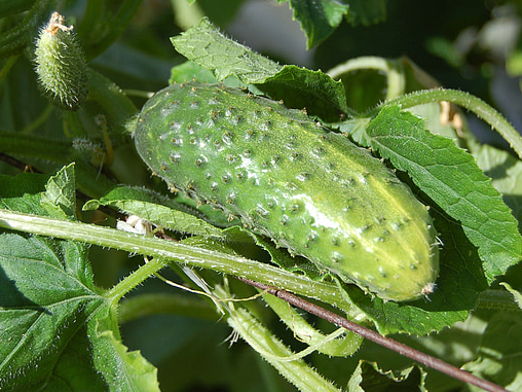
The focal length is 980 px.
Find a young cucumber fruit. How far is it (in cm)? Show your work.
Pixel: (292, 185)
Edges: (146, 103), (436, 268)
Apparent size = √((436 − 146)² + (268 − 103)²) = 334 px
Real size ≈ 10.2 cm
Distance from the camera = focal length × real size / apparent size = 980 × 10.2 / 334 = 29.9 cm
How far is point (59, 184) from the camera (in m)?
0.31
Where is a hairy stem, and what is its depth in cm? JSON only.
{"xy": [153, 248], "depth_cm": 30.6}
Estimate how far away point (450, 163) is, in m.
0.30
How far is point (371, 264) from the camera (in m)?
0.28
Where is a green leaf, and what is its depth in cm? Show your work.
Pixel: (450, 184)
Edges: (382, 110), (520, 258)
Apparent size = √((520 − 382)² + (258 − 110)²) = 202 px
Real size ≈ 6.3 cm
Distance from the camera = focal length × real size / apparent size = 980 × 6.3 / 202 = 30.6 cm
